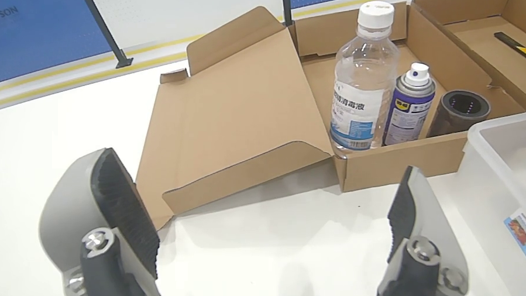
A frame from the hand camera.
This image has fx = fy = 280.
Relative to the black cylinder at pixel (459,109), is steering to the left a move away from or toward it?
away from
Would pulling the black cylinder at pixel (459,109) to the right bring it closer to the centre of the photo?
no
